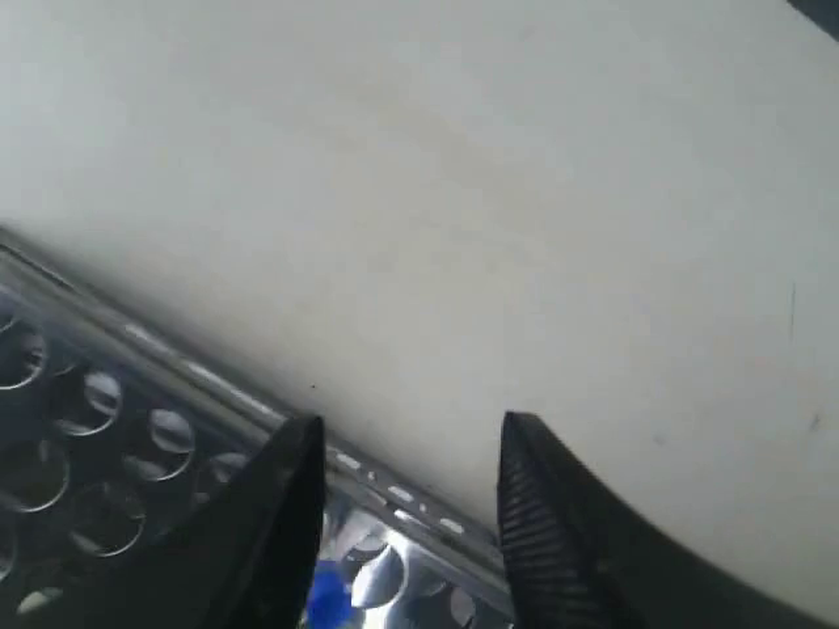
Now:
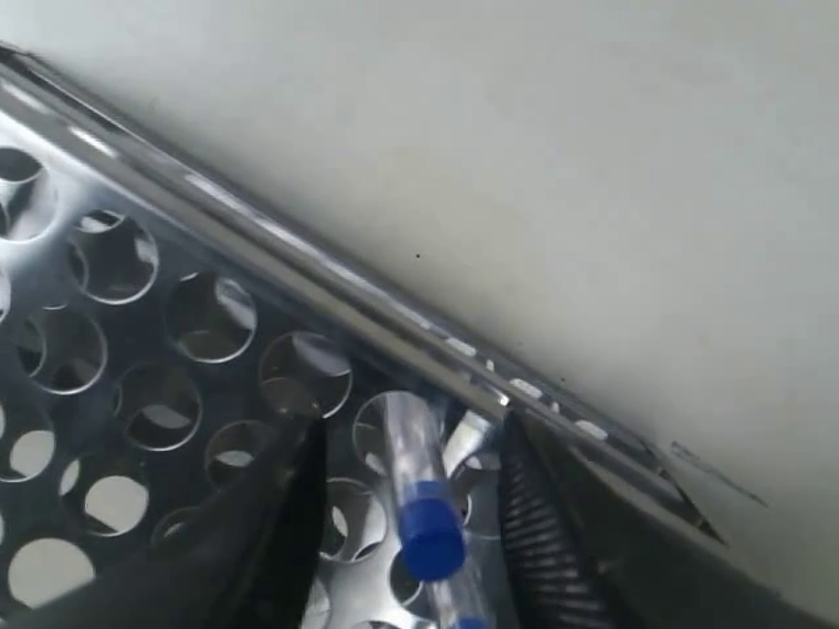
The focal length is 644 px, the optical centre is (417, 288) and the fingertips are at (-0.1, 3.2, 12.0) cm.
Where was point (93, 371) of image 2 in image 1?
[56, 490]
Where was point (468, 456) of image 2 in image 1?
[355, 543]
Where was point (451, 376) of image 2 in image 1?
[342, 483]
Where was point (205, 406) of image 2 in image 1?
[146, 519]
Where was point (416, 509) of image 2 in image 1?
[318, 579]
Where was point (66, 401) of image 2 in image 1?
[30, 517]
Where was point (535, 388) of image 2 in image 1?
[407, 494]
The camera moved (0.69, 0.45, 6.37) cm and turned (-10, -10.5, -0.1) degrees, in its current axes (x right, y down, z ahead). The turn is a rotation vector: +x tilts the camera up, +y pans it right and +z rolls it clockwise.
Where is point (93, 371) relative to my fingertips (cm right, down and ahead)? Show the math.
Same point in image 1: (56, 490)
Lens distortion: small
With the camera's turn undone = (56, 490) rotated by (10, 10.5, 0.1) degrees = (208, 360)
Parallax in x = 208 - 93 = 115 px
Pixels from centre = 208 - 417 = -209 px
Depth = (focal length · move right - pixels from centre · move ahead) / parallax = (644 · 0.69 - (-209) · 6.37) / 115 = (444.36 - (-1331.33)) / 115 = 1775.69 / 115 = 15.4 cm
Right of the camera = (x - centre x) · depth / focal length = (93 - 417) · 15.4 / 644 = -7.7 cm
Down from the camera = (y - centre y) · depth / focal length = (371 - 288) · 15.4 / 644 = 2.0 cm
From the fingertips = (right, down, depth) - fingertips = (-7.7, 2.0, 15.4) - (-0.1, 3.2, 12.0) = (-7.6, -1.2, 3.4) cm
Would the fingertips close on that exact spot? no
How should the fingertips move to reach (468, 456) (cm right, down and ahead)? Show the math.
Same point in image 1: (355, 543)
Lens distortion: small
With the camera's turn undone = (355, 543) rotated by (10, 10.5, 0.1) degrees = (473, 420)
Parallax in y = 420 - 456 = -36 px
Pixels from centre = 420 - 288 = 132 px
Depth = (focal length · move down - pixels from centre · move ahead) / parallax = (644 · 0.45 - 132 · 6.37) / (-36) = (289.8 - 840.84) / (-36) = -551.04 / (-36) = 15.3 cm
Right of the camera = (x - centre x) · depth / focal length = (468 - 417) · 15.3 / 644 = 1.2 cm
Down from the camera = (y - centre y) · depth / focal length = (456 - 288) · 15.3 / 644 = 4.0 cm
From the fingertips = (right, down, depth) - fingertips = (1.2, 4.0, 15.3) - (-0.1, 3.2, 12.0) = (1.3, 0.8, 3.3) cm
Would the fingertips close on that exact spot? no
